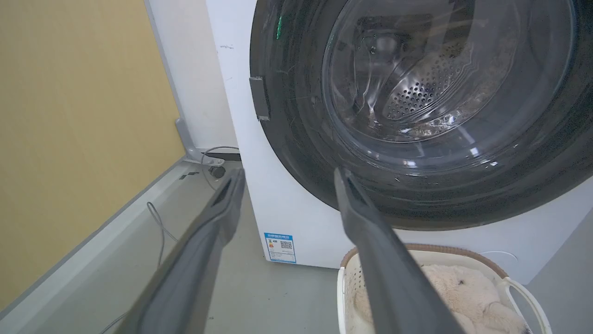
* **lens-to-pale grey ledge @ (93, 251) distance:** 69.7 centimetres
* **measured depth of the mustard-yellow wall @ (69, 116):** 60.3 centimetres
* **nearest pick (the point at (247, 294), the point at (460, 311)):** the point at (460, 311)
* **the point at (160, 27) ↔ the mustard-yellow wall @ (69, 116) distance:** 47.2 centimetres
